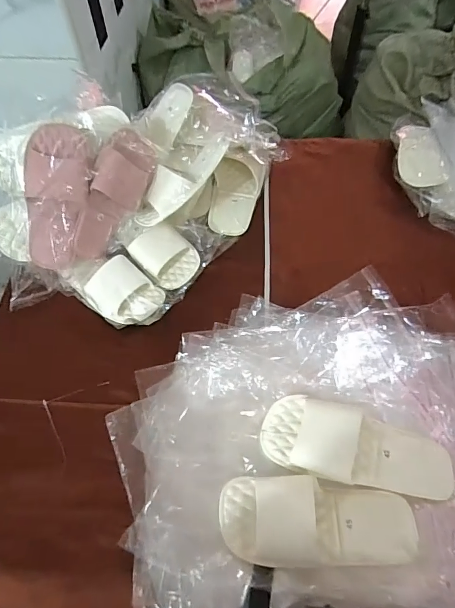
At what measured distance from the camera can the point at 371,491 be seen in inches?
19.01

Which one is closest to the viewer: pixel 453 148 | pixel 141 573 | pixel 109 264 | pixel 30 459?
pixel 141 573

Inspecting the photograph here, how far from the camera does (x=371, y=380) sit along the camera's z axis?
1.789 ft

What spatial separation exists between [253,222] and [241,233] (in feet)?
0.16

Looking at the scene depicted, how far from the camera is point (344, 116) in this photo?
6.325 ft

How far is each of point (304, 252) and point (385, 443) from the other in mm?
360

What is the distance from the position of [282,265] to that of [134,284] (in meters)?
0.28

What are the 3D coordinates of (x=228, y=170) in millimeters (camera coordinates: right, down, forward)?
(3, -297, 855)

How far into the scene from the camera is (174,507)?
18.28 inches

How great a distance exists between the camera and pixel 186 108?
75.1cm

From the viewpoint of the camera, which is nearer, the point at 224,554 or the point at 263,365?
the point at 224,554

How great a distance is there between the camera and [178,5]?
200.9cm

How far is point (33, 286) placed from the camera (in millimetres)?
659

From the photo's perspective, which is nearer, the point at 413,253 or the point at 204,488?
the point at 204,488

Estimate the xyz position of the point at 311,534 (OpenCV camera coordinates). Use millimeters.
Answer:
(95, 259, 432)

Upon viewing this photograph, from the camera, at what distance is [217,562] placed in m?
0.45

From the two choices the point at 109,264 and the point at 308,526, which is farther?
the point at 109,264

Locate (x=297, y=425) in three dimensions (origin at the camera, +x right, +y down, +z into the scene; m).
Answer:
(0.096, 0.166, 0.527)

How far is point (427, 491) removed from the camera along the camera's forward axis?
0.48 m

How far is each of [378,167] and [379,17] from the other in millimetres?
1434

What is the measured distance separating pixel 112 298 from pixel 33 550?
367mm

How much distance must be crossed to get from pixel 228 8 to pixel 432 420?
6.986 feet

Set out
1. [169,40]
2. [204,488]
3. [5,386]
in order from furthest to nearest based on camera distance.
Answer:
[169,40], [5,386], [204,488]
